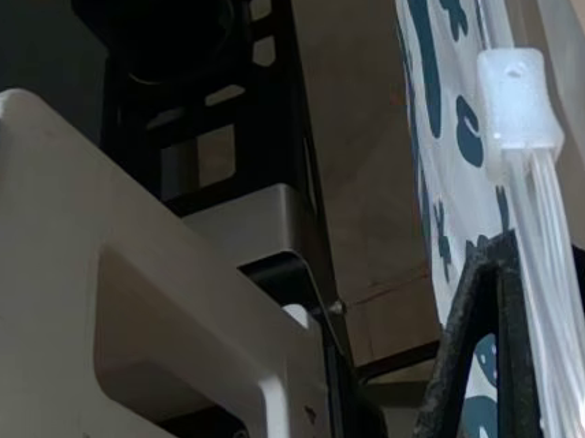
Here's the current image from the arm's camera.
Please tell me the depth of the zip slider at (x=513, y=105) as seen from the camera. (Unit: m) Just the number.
0.109

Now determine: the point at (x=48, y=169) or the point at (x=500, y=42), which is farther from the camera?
point at (x=48, y=169)

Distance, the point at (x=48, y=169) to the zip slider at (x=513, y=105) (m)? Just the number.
0.236

